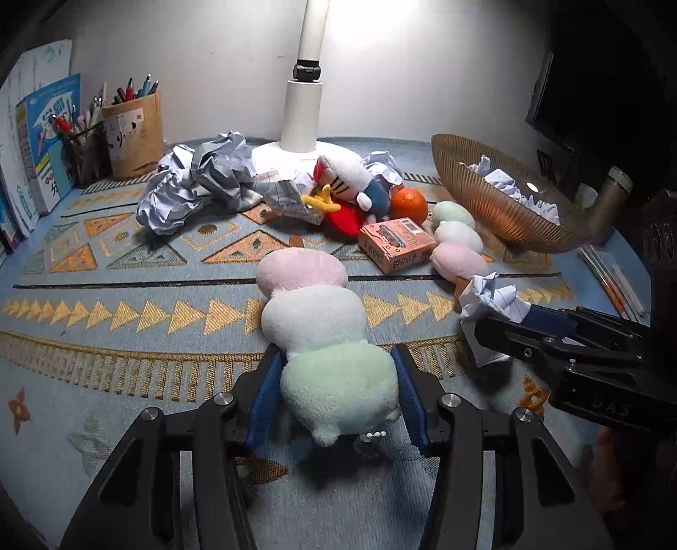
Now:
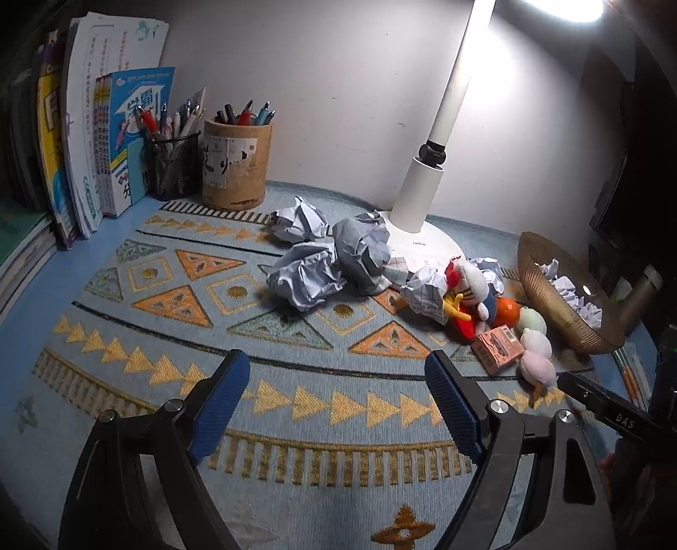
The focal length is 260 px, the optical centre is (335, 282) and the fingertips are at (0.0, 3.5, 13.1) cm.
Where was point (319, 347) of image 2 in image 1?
[174, 264]
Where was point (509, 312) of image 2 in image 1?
[408, 202]
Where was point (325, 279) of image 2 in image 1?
[179, 201]
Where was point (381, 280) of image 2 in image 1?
[246, 194]
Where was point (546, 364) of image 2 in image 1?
[470, 255]
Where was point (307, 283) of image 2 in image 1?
[159, 207]
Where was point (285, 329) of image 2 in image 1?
[150, 255]
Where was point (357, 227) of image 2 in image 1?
[205, 147]
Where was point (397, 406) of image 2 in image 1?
[241, 311]
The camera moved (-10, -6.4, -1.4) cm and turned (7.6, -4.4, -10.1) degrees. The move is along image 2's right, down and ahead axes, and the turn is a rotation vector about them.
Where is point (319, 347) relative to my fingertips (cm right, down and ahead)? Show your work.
Match in image 1: (174, 264)
Lens distortion: too large to triangulate
Depth ≈ 20.5 cm
Right of the camera ≈ -1.3 cm
Down from the camera ≈ 5.3 cm
Offset = (right, down, depth) − fingertips = (-1.3, 5.3, 20.5) − (0.0, 3.5, 13.1) = (-1.3, 1.8, 7.4) cm
Would closing now pinch that exact spot? no
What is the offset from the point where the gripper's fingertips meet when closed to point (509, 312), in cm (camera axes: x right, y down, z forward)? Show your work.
Match in image 1: (408, 202)
Lens distortion: too large to triangulate
Depth ≈ 24.5 cm
Right of the camera ≈ 19.7 cm
Down from the camera ≈ 3.4 cm
Offset = (right, down, depth) − fingertips = (19.7, 3.4, 24.5) − (0.0, 3.5, 13.1) = (19.7, -0.1, 11.4) cm
Would closing now pinch that exact spot? no
